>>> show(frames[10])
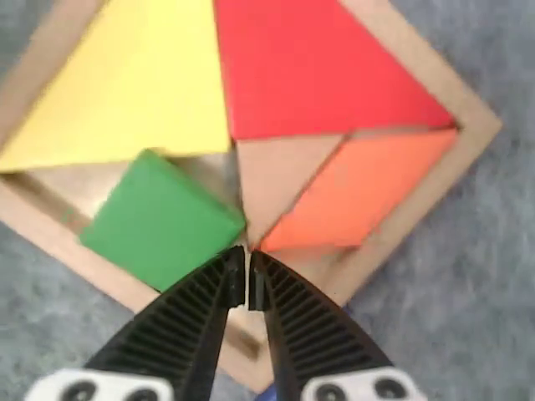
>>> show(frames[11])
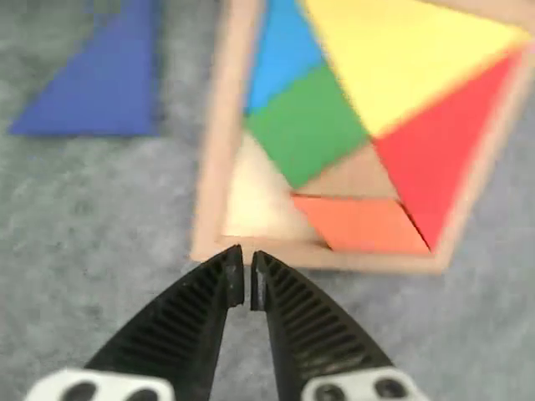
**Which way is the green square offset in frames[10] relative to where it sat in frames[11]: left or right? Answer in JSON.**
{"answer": "left"}

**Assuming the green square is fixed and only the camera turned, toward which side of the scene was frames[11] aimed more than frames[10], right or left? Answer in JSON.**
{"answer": "left"}

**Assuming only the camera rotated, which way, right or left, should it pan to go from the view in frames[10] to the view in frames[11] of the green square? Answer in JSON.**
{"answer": "left"}

